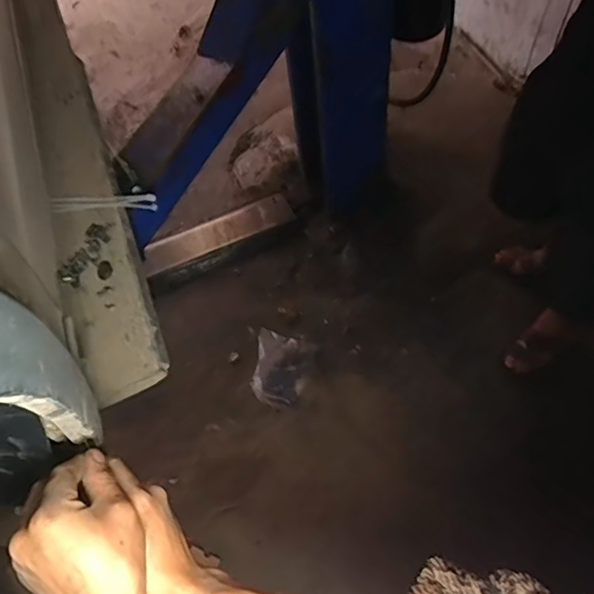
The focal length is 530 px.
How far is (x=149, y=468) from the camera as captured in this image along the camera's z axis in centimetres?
153.1

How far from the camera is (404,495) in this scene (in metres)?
1.58

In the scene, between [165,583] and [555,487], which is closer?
[165,583]

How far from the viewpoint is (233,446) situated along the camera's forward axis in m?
1.57

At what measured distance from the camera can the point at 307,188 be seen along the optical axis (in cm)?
201.5

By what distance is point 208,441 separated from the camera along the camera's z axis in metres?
1.59

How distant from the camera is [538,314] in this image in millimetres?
1598

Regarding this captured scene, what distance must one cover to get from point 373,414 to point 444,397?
22.5 cm

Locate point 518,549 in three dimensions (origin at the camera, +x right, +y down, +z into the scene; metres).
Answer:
(0.651, 0.743, 1.513)

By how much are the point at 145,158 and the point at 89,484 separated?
66.5cm

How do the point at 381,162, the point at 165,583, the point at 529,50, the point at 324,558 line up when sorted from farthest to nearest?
the point at 529,50
the point at 381,162
the point at 324,558
the point at 165,583

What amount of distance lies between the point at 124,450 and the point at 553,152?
1438 mm

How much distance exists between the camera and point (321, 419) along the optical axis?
161.8 centimetres

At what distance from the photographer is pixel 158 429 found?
1.62 m

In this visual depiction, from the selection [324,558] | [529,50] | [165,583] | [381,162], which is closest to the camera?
[165,583]

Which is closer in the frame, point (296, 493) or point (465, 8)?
point (296, 493)

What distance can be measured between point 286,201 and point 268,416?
2.717 feet

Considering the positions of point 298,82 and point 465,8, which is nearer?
point 298,82

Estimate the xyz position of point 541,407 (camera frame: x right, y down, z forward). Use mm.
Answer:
(718, 325, 1533)

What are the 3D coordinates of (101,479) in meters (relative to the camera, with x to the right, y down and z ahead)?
(-0.147, 0.138, 0.393)

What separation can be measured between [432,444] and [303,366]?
46.5cm

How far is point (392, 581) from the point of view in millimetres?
1425

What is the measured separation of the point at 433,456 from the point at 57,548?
1.43 meters
